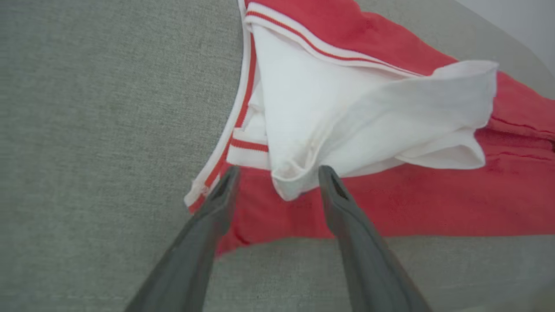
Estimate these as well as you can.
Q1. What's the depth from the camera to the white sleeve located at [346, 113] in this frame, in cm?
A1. About 10.4 cm.

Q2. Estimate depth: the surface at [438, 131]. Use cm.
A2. About 11.0 cm.

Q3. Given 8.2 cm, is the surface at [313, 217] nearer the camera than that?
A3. No.

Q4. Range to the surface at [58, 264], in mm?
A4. About 88 mm.

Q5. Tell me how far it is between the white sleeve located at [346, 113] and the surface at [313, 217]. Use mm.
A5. About 61 mm.

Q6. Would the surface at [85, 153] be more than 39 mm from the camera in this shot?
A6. Yes.

